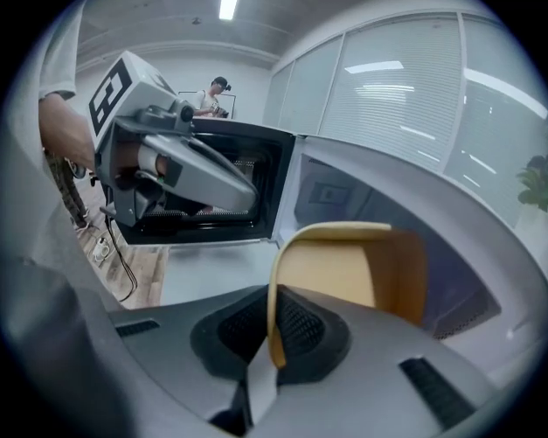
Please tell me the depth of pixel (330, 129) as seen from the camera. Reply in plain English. Approximately 100.3 cm.
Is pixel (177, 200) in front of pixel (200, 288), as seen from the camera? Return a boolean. True
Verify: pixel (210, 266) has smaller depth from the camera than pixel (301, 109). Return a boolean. True
